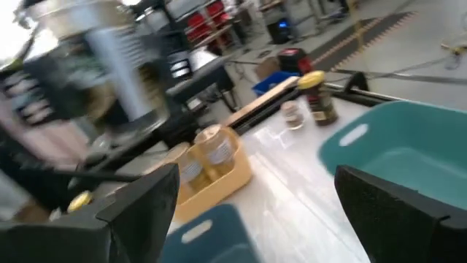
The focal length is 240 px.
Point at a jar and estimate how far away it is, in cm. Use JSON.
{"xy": [317, 94], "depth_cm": 46.9}
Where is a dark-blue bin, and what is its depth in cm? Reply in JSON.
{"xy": [222, 245], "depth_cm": 35.4}
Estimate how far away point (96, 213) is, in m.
0.061
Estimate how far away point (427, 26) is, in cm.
242.4
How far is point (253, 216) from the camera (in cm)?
40.0
